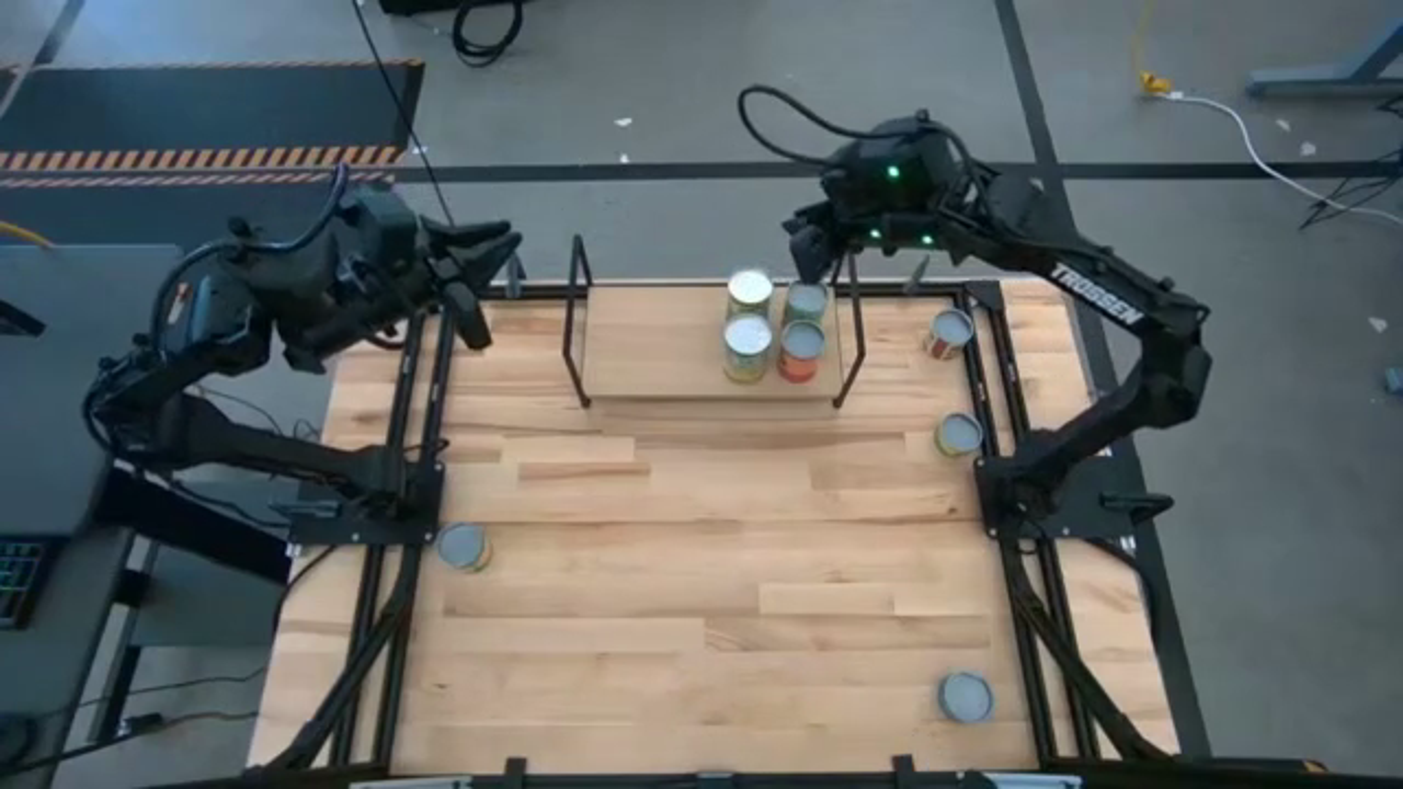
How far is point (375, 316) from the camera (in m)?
0.582
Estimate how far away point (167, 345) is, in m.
0.584
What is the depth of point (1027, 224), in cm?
62.0
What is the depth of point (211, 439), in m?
0.741
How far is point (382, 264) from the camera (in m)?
0.561
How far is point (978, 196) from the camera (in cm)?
64.4
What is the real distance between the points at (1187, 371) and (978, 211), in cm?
26.8
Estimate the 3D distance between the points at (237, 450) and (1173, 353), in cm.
95.7
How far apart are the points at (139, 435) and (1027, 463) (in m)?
0.989
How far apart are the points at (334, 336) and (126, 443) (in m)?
0.287
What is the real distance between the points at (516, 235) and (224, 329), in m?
0.243
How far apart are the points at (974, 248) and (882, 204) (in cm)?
10.9
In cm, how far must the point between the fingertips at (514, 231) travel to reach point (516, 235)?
1.5
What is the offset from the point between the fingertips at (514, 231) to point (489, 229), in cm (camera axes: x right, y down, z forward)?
-2.1, -0.1, -0.6
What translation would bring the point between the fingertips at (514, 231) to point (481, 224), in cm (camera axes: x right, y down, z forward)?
-2.8, -0.4, -0.9
